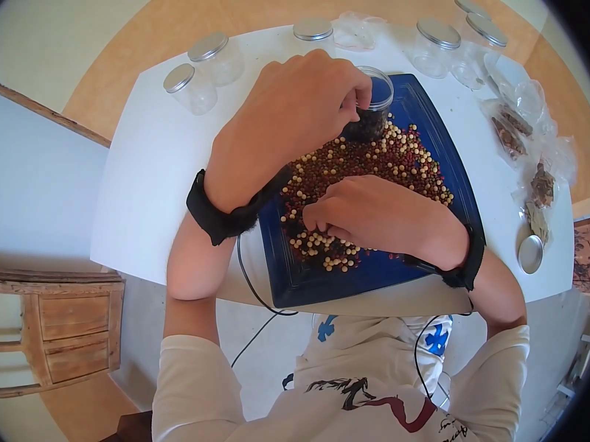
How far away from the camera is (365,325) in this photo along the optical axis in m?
0.413

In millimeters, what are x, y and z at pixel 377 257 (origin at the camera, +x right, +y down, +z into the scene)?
(107, 47, 275)

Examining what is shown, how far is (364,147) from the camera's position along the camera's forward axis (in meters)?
0.300

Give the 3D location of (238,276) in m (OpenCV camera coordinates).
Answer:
(-0.080, 0.080, 0.313)

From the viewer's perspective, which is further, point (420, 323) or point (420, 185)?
point (420, 323)

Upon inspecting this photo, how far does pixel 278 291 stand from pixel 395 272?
15.4 centimetres

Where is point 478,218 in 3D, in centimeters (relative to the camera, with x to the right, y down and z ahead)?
(26.4, -0.4, 24.5)

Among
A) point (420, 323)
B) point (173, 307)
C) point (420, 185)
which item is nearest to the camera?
point (173, 307)

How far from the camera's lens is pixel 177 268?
0.775 feet

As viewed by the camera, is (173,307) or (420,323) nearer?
(173,307)

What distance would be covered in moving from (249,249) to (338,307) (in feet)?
0.498

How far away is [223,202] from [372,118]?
0.234m

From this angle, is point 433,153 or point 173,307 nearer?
point 173,307

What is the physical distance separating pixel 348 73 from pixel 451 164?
0.232 meters

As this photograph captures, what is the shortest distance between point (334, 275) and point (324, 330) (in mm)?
220

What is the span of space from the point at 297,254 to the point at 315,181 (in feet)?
0.333

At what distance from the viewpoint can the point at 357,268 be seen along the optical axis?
0.277m

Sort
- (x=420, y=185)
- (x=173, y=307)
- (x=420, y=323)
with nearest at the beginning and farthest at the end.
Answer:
(x=173, y=307), (x=420, y=185), (x=420, y=323)

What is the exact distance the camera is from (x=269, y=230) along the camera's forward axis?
0.982ft

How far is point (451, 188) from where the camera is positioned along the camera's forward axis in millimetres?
264

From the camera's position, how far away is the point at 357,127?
0.284m

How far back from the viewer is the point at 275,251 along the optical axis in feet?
0.968

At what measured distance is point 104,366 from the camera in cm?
96.8
